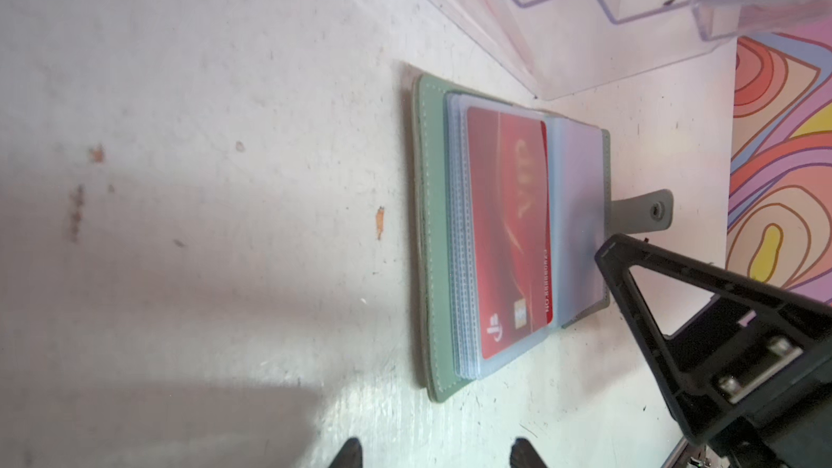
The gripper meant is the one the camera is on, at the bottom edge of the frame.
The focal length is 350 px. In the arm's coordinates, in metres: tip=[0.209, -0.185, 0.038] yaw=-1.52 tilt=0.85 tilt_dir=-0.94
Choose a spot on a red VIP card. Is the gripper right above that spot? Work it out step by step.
Red VIP card: pixel (506, 139)
Where the gripper would land: (370, 424)
Offset right in the image ≈ 0.057 m
Offset up in the image ≈ 0.094 m
Image right, in the arm's axes = (cos(yaw), sin(yaw)) = (cos(-1.52), sin(-1.52)) = (0.051, -0.999)
Image up, in the arm's axes = (-sin(yaw), cos(yaw)) = (0.999, 0.051)
Move = offset right * image right + offset up * image up = 0.057 * (0.051, -0.999) + 0.094 * (0.999, 0.051) = (0.097, -0.052) m
New position = tip + move = (0.209, -0.185) + (0.097, -0.052) = (0.306, -0.237) m
Distance to move = sqrt(0.097^2 + (-0.052)^2) = 0.110 m
Lined up (within 0.02 m)? 0.110 >= 0.02, so no
